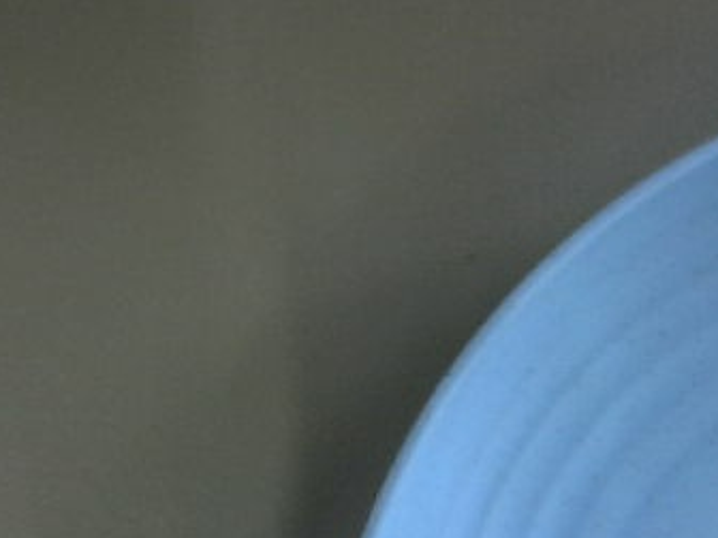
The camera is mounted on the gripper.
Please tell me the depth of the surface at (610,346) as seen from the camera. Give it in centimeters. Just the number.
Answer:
17.6
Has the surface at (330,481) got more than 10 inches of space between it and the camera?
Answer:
No
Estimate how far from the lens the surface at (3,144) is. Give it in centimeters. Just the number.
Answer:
18.9
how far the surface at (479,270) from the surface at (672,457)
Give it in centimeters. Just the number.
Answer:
4.9
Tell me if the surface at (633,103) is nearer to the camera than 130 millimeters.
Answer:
No
